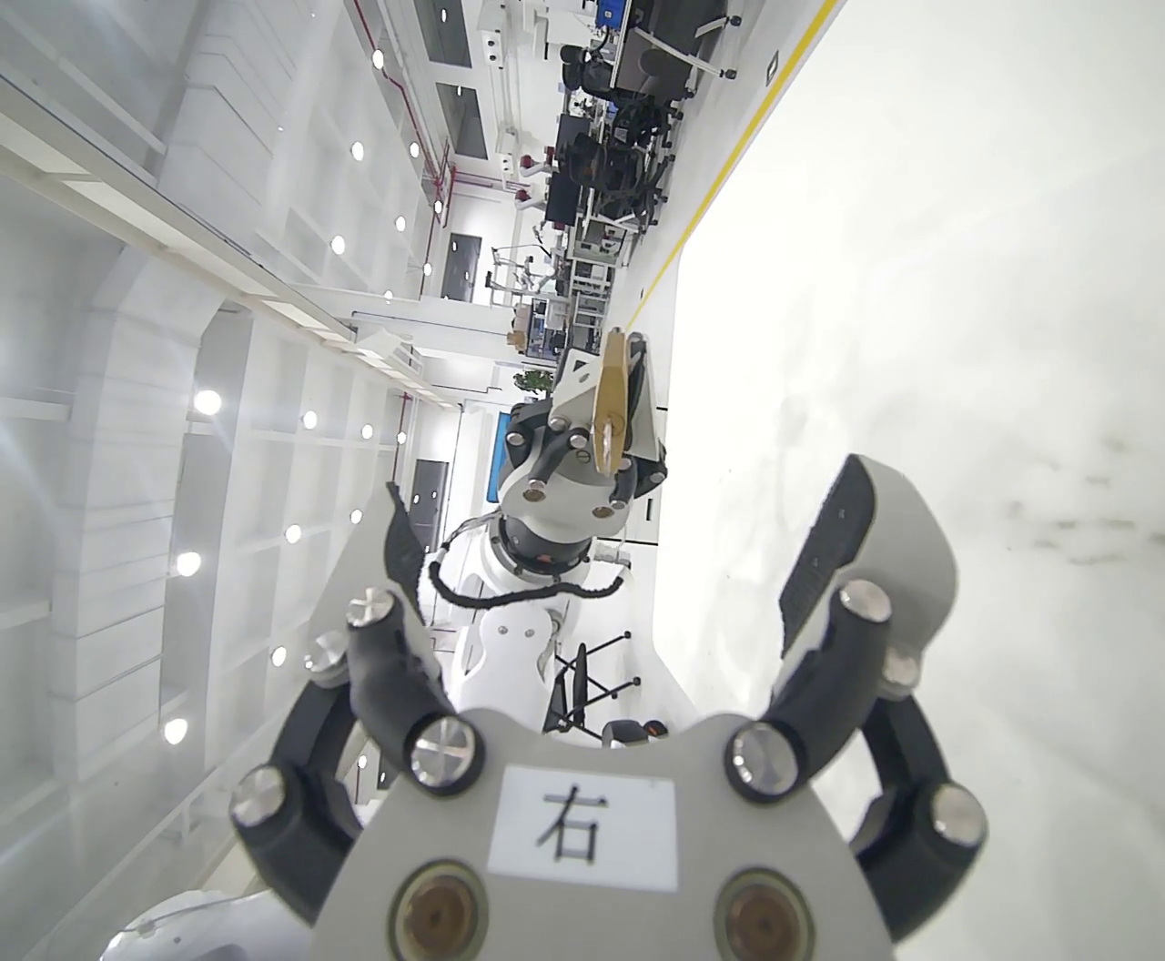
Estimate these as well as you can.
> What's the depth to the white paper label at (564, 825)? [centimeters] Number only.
5.6
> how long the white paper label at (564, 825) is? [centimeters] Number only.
2.5
